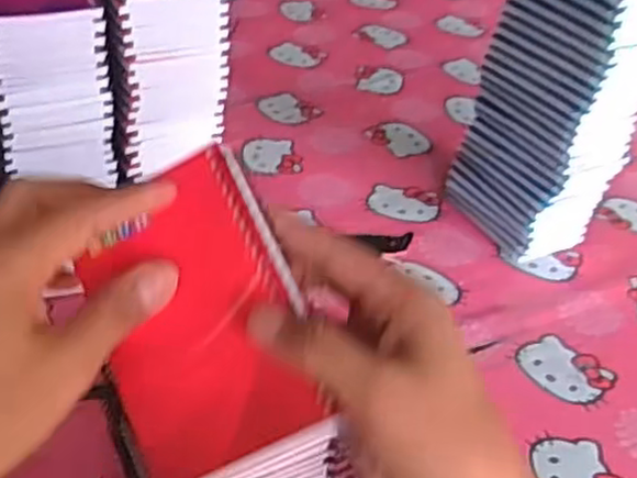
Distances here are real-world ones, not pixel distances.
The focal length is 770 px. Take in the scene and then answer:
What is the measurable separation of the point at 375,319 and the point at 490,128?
24.72 inches

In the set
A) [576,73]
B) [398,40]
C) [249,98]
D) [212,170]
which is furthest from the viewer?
[398,40]

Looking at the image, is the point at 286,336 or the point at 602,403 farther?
the point at 602,403

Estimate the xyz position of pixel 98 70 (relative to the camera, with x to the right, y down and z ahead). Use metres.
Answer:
(-0.172, -0.131, 0.597)

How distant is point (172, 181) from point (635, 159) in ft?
3.009

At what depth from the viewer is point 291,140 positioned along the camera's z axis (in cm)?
103.1

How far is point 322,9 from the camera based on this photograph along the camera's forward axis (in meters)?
1.392

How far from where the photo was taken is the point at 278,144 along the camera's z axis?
1.013 meters

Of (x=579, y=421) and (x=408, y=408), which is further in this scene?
(x=579, y=421)

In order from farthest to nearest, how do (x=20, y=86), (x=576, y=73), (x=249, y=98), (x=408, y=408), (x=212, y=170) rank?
(x=249, y=98) > (x=576, y=73) > (x=20, y=86) > (x=212, y=170) > (x=408, y=408)

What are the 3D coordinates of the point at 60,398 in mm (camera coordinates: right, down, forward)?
(-97, 60, 275)

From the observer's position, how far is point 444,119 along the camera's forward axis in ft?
3.723

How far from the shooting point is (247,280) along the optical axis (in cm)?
31.4

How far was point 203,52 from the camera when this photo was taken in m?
0.651

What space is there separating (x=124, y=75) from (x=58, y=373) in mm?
398

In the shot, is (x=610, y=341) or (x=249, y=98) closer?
(x=610, y=341)

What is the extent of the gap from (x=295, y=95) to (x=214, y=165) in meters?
0.818

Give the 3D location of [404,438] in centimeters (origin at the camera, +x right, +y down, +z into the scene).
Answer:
(3.0, 7.1, 27.5)

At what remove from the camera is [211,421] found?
29.7 centimetres

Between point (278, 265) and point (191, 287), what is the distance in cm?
3.7

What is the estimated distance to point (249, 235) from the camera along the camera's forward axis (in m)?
0.321

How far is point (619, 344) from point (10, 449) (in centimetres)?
68.1

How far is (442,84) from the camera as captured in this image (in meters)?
1.225
